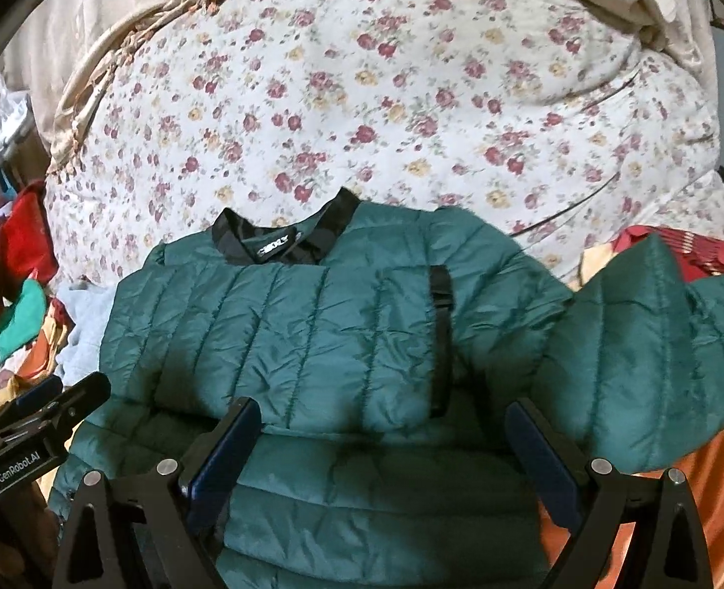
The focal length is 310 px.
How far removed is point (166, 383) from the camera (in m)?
0.232

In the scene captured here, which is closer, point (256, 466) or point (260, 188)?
point (256, 466)

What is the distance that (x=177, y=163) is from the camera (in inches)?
15.03

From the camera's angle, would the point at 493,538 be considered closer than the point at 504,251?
Yes

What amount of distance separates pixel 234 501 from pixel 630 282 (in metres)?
0.305

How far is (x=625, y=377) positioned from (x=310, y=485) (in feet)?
0.655

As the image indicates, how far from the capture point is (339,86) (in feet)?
1.076

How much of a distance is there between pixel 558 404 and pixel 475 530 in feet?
0.289

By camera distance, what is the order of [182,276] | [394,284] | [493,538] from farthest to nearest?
[182,276] > [394,284] > [493,538]

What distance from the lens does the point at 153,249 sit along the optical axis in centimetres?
34.9

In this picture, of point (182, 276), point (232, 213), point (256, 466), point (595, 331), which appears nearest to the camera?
point (595, 331)

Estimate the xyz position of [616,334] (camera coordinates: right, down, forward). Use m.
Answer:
(0.153, 0.022, 0.138)

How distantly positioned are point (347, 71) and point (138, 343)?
405mm

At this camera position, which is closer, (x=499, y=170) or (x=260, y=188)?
(x=499, y=170)

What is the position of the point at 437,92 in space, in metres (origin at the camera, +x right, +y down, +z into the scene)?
(0.091, -0.260, 0.322)

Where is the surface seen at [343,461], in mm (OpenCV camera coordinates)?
(-13, 108, 179)

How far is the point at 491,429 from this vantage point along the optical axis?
177 mm

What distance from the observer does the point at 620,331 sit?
137 mm

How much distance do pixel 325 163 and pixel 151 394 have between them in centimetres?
32.2

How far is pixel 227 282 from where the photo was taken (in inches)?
10.94

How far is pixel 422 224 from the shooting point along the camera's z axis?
0.961ft

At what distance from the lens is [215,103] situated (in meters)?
0.350

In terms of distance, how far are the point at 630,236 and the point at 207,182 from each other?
57.2cm
